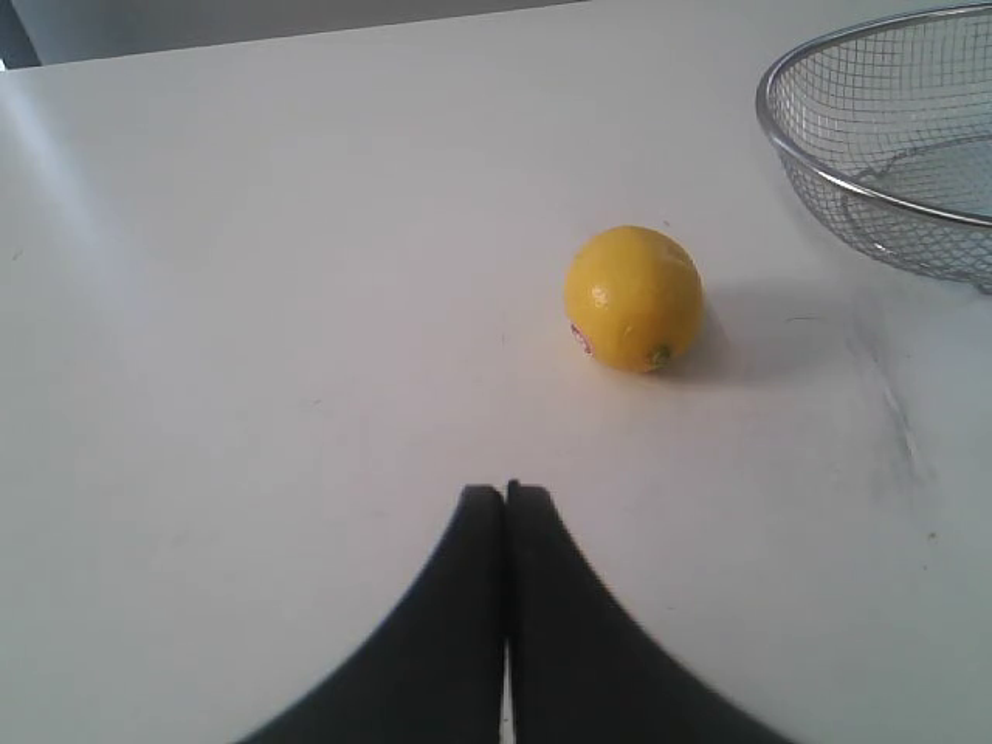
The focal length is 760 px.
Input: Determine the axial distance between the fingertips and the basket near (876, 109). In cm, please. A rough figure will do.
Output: 36 centimeters along the approach axis.
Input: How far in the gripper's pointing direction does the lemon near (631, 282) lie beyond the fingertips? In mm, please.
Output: Looks like 179 millimeters.
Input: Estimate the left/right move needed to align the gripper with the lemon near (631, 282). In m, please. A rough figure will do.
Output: Close to 0.05 meters to the right.
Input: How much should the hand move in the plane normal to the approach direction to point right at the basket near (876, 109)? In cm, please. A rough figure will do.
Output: It's 22 centimeters to the right and 4 centimeters up in the gripper's frame.
